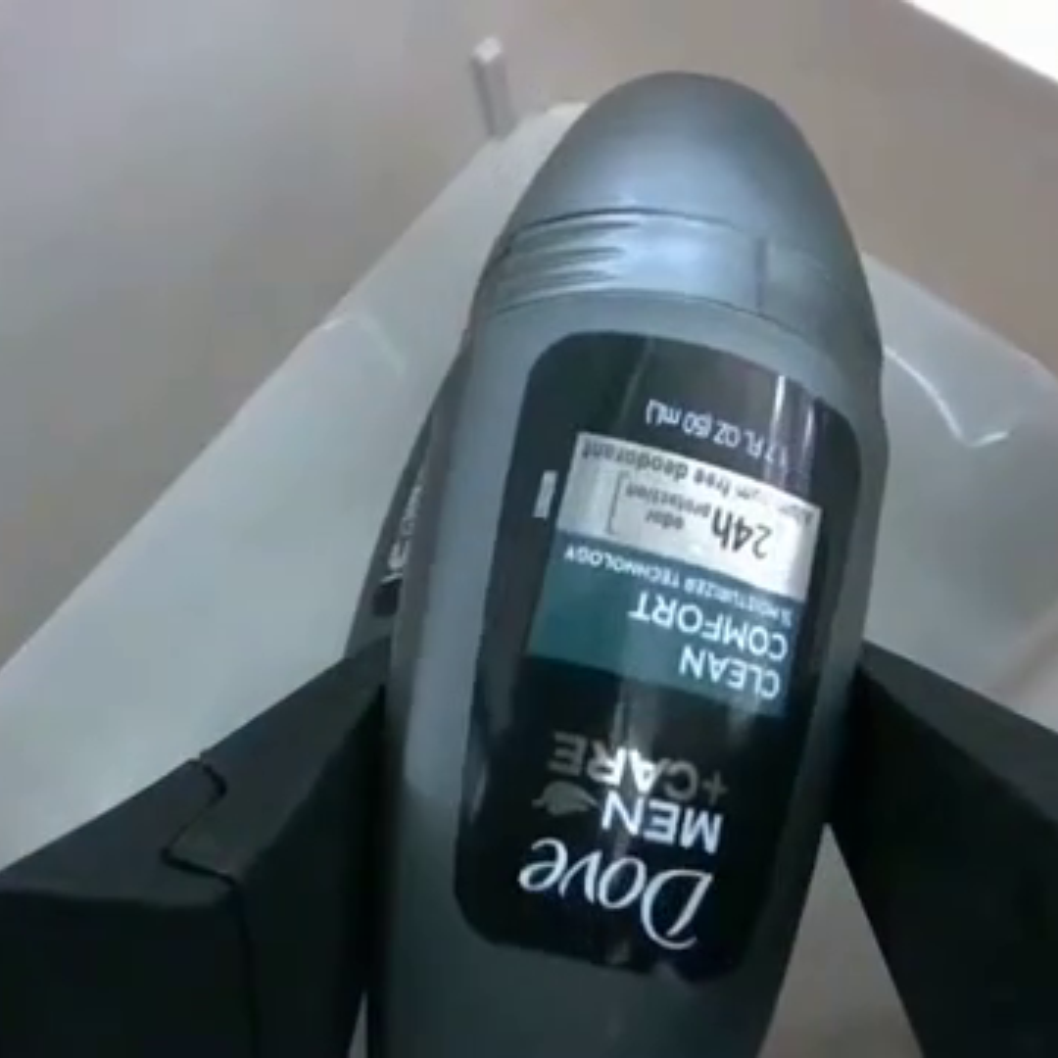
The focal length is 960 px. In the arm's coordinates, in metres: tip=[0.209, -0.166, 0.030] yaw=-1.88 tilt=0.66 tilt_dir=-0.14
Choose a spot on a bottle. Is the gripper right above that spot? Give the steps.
Bottle: pixel (633, 539)
Going straight down, the gripper lands at: (630, 686)
Offset right in the picture ≈ 0.002 m
Offset up in the picture ≈ 0.008 m
Picture right, in the arm's axes = (cos(yaw), sin(yaw)) = (cos(-1.88), sin(-1.88)) = (-0.304, -0.953)
Picture up, in the arm's axes = (-sin(yaw), cos(yaw)) = (0.953, -0.304)
Move = offset right × picture right + offset up × picture up = 0.002 × (-0.304, -0.953) + 0.008 × (0.953, -0.304) = (0.007, -0.004) m
Goal = tip + move = (0.209, -0.166) + (0.007, -0.004) = (0.216, -0.170) m
Distance to move = √(0.007² + (-0.004)²) = 0.008 m
Lined up (within 0.02 m)? 0.008 < 0.02, so yes
